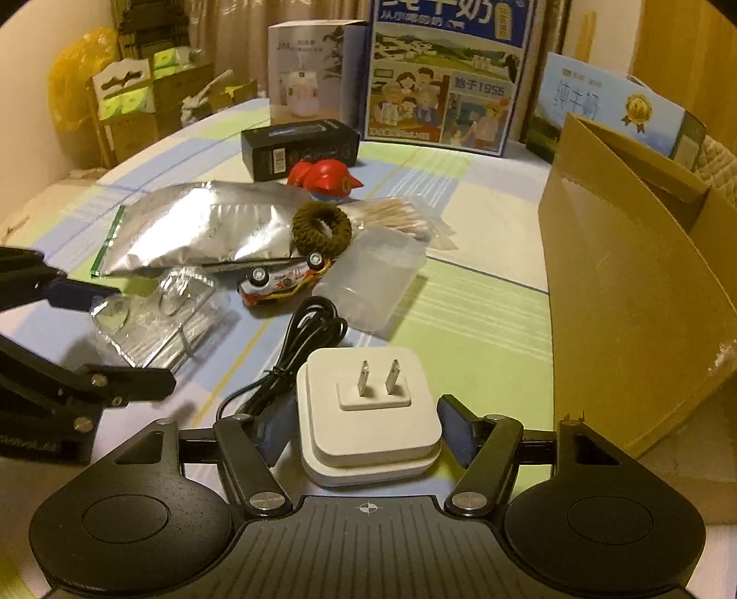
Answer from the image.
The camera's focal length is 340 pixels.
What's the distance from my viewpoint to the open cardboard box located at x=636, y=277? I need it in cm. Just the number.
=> 11.7
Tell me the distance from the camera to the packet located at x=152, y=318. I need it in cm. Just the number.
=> 16.8
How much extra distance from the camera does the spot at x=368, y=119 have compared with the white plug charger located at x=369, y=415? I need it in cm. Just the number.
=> 31.3
